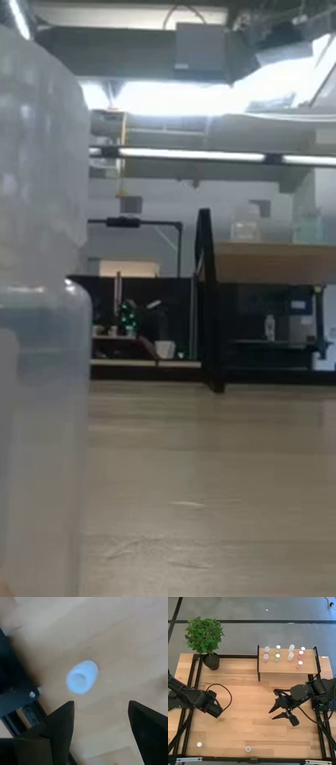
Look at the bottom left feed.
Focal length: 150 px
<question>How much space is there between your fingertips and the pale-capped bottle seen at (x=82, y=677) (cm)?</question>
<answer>7.7 centimeters</answer>
